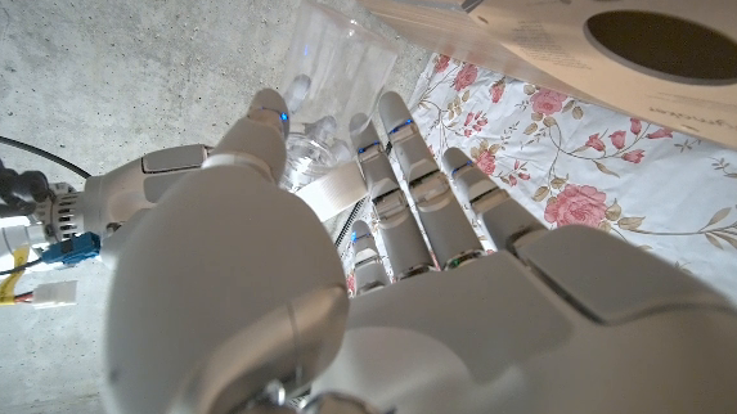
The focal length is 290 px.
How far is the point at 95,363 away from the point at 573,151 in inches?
54.98

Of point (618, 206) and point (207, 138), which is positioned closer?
point (618, 206)

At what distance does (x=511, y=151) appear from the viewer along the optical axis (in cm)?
58.5

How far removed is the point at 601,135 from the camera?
467 millimetres

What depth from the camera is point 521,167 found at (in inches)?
22.09

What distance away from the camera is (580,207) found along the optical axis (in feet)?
1.560

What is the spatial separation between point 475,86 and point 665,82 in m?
0.572

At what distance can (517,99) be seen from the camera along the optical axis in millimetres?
585

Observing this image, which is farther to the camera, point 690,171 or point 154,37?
point 154,37

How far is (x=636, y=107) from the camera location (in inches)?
7.14

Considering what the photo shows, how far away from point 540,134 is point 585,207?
0.146 meters

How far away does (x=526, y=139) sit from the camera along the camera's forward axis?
56.2cm

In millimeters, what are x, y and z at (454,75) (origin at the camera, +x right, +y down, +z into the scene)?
(209, -297, 710)

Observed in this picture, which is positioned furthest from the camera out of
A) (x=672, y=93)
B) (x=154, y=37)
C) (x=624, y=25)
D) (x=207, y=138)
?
(x=207, y=138)

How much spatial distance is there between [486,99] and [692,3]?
0.600 meters

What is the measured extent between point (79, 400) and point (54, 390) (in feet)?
0.316

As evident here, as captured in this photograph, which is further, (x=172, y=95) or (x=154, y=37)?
(x=172, y=95)

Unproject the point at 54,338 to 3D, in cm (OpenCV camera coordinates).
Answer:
(-89.7, 34.6, 78.3)

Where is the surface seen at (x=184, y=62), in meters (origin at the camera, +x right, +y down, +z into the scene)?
(-0.398, -0.287, 0.602)

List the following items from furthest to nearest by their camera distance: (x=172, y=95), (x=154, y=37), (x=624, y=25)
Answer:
(x=172, y=95)
(x=154, y=37)
(x=624, y=25)

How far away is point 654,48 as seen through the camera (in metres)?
0.123

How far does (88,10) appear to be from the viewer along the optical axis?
1.635 ft

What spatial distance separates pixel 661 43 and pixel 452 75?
650mm
